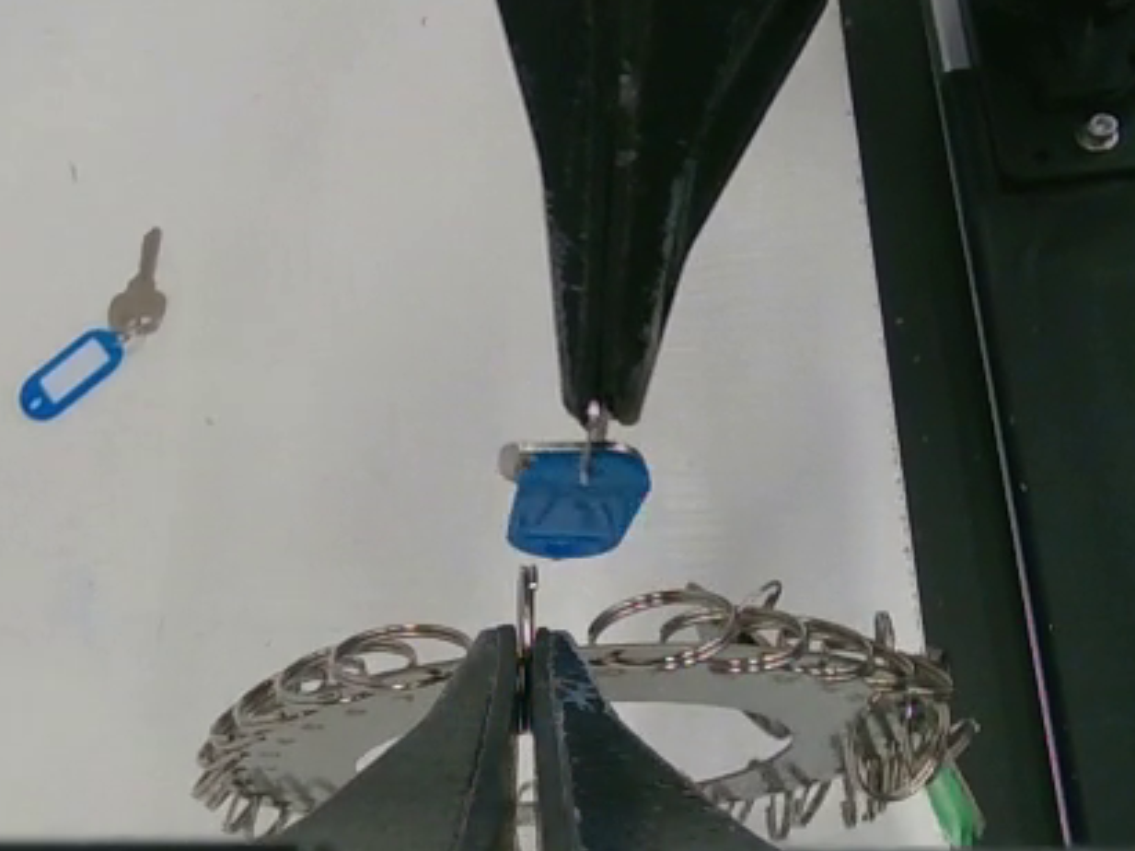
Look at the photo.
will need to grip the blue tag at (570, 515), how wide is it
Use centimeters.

2.1 centimeters

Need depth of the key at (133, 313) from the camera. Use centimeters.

45.4 centimeters

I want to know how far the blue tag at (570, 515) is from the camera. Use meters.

0.171 meters

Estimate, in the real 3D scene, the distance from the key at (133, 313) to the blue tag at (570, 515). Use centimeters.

34.4 centimeters

